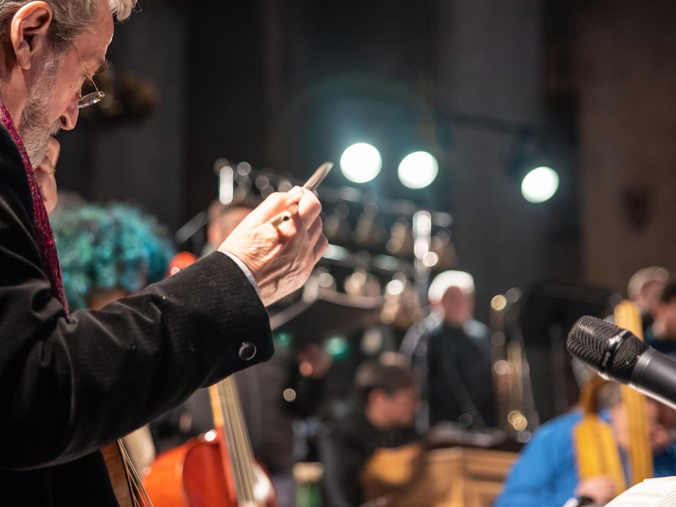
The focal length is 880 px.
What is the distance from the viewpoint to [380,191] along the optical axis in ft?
36.7

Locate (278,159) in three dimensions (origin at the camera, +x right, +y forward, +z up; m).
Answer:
(-0.82, 12.16, 1.31)

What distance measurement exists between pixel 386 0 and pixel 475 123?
380 cm

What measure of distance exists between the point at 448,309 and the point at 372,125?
204 cm

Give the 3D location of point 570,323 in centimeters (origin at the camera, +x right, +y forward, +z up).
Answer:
(154, 579, -46)

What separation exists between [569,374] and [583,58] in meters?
5.30

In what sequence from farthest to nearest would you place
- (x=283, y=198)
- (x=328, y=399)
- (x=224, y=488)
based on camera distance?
(x=328, y=399), (x=224, y=488), (x=283, y=198)

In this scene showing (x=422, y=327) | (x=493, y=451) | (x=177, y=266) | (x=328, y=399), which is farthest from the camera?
(x=422, y=327)

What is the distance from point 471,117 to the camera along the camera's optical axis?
27.4ft

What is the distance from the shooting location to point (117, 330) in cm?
94

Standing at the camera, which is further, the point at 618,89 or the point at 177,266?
the point at 618,89

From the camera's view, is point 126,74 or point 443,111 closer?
point 126,74

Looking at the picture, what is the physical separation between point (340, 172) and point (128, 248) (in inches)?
323

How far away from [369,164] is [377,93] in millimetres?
4918

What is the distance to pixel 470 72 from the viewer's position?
31.9ft

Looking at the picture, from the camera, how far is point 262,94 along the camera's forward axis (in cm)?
1239

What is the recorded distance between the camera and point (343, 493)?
4241mm

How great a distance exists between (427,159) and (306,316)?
3.80 meters

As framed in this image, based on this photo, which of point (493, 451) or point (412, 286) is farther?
point (412, 286)

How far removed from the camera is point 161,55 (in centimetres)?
794

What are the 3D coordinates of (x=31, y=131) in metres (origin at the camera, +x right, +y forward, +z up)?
(-0.43, 1.24, 0.17)

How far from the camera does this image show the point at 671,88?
8903 millimetres

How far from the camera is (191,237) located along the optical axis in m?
8.24
